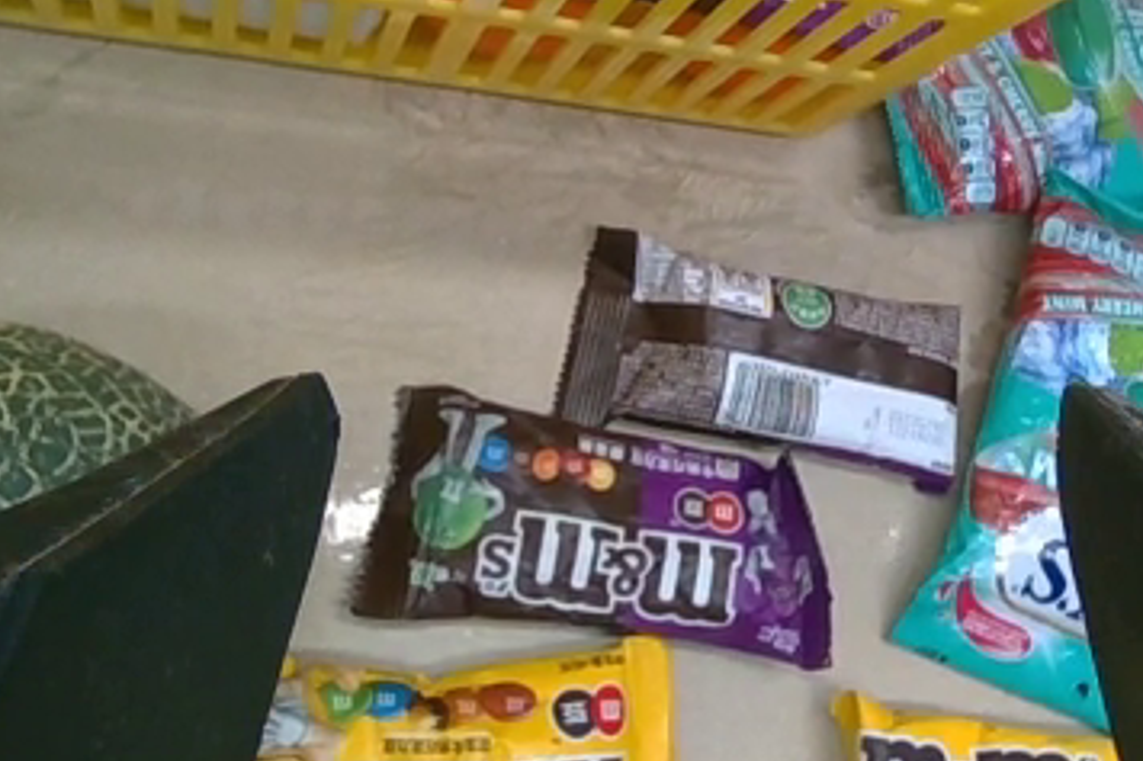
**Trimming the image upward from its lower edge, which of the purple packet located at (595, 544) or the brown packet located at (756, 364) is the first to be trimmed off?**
The purple packet

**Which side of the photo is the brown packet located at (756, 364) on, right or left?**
Right

